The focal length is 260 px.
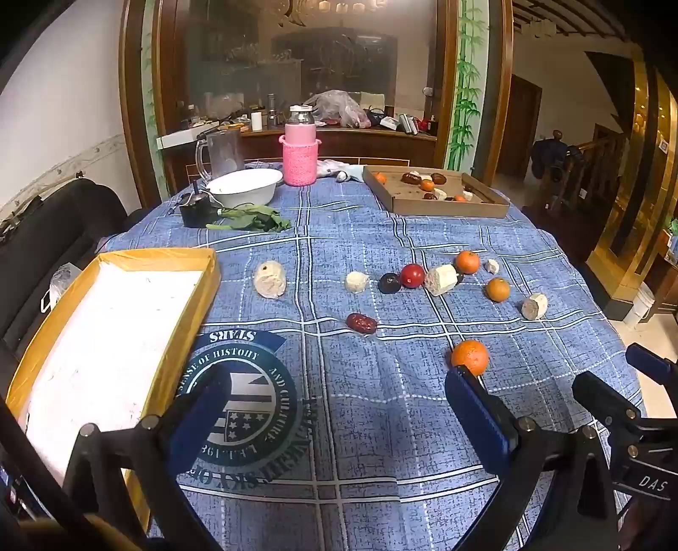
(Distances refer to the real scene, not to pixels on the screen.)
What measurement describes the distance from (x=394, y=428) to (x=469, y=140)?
1.224 metres

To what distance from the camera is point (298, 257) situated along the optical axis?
0.337 metres

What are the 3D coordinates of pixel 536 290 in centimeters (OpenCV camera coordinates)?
(29.1, -0.1, 29.8)

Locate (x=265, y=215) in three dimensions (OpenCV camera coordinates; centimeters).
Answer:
(-10.8, -11.6, 37.6)

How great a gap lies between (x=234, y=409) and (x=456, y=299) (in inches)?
10.51

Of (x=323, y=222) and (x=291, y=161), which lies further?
(x=291, y=161)

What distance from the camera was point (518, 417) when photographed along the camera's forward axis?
175 mm

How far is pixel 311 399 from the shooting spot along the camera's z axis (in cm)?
19.9

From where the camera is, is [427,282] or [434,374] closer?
[434,374]

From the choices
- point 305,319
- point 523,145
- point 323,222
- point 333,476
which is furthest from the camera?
point 523,145

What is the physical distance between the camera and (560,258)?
346 millimetres

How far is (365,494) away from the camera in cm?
13.9

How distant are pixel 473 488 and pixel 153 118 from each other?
1654 millimetres

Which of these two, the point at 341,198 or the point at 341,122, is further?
the point at 341,122

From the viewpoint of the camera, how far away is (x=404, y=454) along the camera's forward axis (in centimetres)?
16.2

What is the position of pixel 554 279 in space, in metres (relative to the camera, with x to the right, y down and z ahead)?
(0.369, -0.022, 0.326)

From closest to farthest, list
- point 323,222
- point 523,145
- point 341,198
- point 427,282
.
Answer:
point 427,282 < point 323,222 < point 341,198 < point 523,145

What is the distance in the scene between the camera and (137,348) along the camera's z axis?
0.709 feet

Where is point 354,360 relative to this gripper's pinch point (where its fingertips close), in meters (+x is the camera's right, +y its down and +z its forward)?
(0.016, 0.027, 0.097)

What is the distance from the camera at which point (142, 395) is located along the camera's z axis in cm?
17.9

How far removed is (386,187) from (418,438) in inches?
20.48

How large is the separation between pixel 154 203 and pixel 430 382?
5.184 feet

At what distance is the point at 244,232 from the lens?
0.348 metres

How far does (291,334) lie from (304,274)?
9.3 cm

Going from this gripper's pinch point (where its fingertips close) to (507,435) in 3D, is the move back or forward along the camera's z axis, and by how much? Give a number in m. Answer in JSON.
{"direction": "back", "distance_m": 0.073}

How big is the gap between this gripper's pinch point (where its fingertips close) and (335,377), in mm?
92

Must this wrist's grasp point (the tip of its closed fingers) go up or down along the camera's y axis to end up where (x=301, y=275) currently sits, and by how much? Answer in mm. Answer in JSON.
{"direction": "up", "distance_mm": 54}
